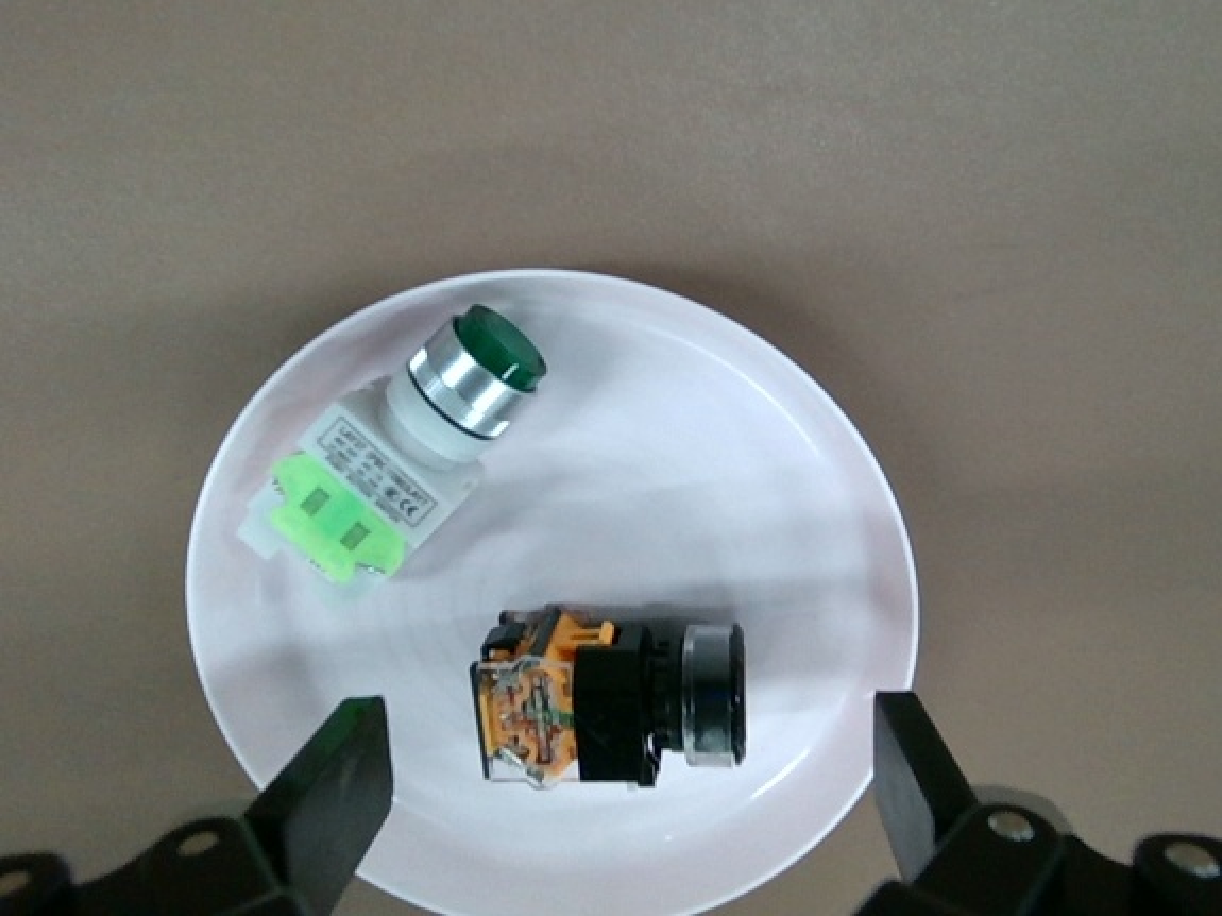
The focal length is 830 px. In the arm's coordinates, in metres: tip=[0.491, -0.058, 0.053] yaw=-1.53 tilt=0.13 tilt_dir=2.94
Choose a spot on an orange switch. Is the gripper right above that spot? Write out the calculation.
Orange switch: at (604, 698)
Where the gripper would land: (648, 578)
Error right in the image: about -0.010 m
Error up in the image: about -0.017 m
Image right, in the arm's axes = (cos(yaw), sin(yaw)) = (cos(-1.53), sin(-1.53)) = (0.041, -0.999)
Image up, in the arm's axes = (-sin(yaw), cos(yaw)) = (0.999, 0.041)
Move = error right * image right + error up * image up = -0.010 * (0.041, -0.999) + (-0.017) * (0.999, 0.041) = (-0.017, 0.009) m
New position = tip + move = (0.491, -0.058) + (-0.017, 0.009) = (0.474, -0.049) m
Distance to move = sqrt((-0.017)^2 + 0.009^2) = 0.019 m
Lined up (within 0.02 m)? 0.019 < 0.02, so yes
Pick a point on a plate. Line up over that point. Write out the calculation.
Plate: at (702, 447)
Where the gripper would land: (648, 578)
Error right in the image: about 0.015 m
Error up in the image: about 0.037 m
Image right, in the arm's axes = (cos(yaw), sin(yaw)) = (cos(-1.53), sin(-1.53)) = (0.041, -0.999)
Image up, in the arm's axes = (-sin(yaw), cos(yaw)) = (0.999, 0.041)
Move = error right * image right + error up * image up = 0.015 * (0.041, -0.999) + 0.037 * (0.999, 0.041) = (0.038, -0.013) m
New position = tip + move = (0.491, -0.058) + (0.038, -0.013) = (0.529, -0.071) m
Distance to move = sqrt(0.038^2 + (-0.013)^2) = 0.040 m
Lined up before the move (within 0.02 m)? 0.040 >= 0.02, so no
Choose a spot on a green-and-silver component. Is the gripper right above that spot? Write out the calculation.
Green-and-silver component: at (402, 460)
Where the gripper would land: (648, 578)
Error right in the image: about -0.052 m
Error up in the image: about 0.043 m
Image right, in the arm's axes = (cos(yaw), sin(yaw)) = (cos(-1.53), sin(-1.53)) = (0.041, -0.999)
Image up, in the arm's axes = (-sin(yaw), cos(yaw)) = (0.999, 0.041)
Move = error right * image right + error up * image up = -0.052 * (0.041, -0.999) + 0.043 * (0.999, 0.041) = (0.041, 0.054) m
New position = tip + move = (0.491, -0.058) + (0.041, 0.054) = (0.532, -0.004) m
Distance to move = sqrt(0.041^2 + 0.054^2) = 0.068 m
Lined up (within 0.02 m)? 0.068 >= 0.02, so no
